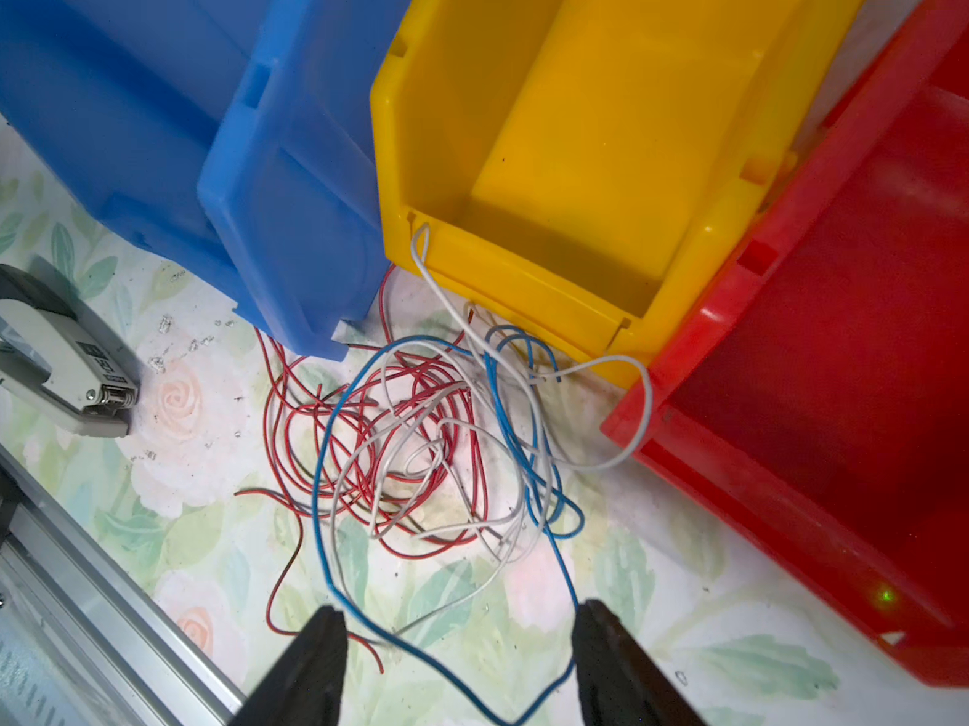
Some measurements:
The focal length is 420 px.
Input: Under 20 cm from my fingertips to the blue bin @ [190, 111]?
Output: nope
Input: how far forward must the claw go to be level with the yellow bin @ [584, 132]
Answer in cm. Roughly is fine. Tell me briefly.
Output: Approximately 16 cm.
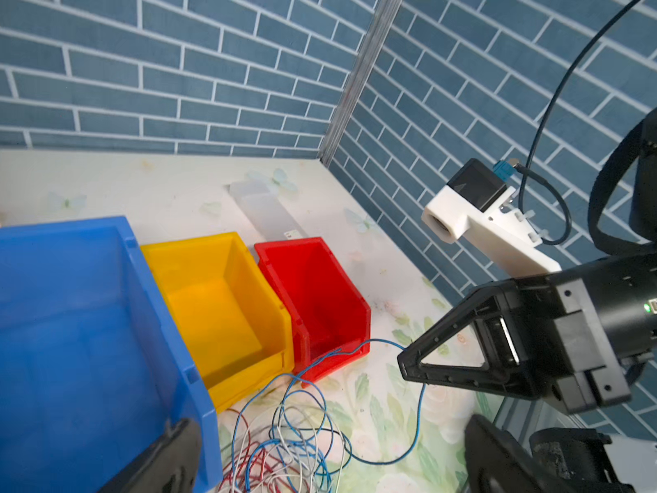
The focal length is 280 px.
Input: Under 50 cm from my fingertips to the blue plastic bin @ [72, 372]?
Output: yep
Input: how far forward must the claw go to be level with the red bin @ [329, 310]
Answer in cm. Roughly is fine. Tell me briefly.
Output: Approximately 29 cm.
